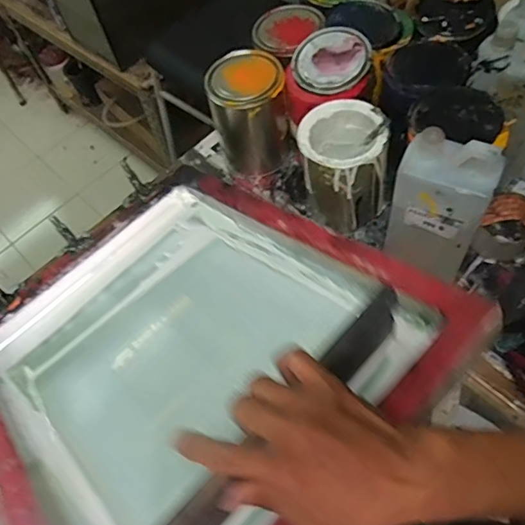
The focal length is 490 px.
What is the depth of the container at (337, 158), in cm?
67.0
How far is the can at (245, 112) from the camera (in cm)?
73.3
